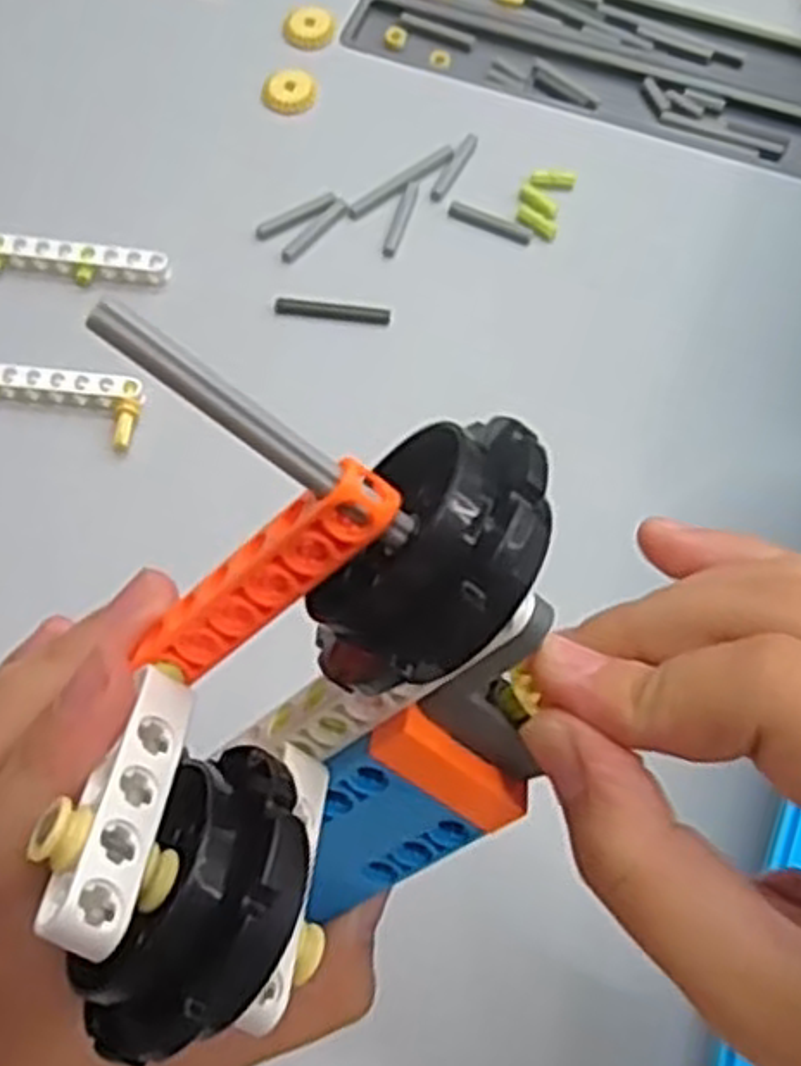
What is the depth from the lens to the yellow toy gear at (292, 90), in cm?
52.5
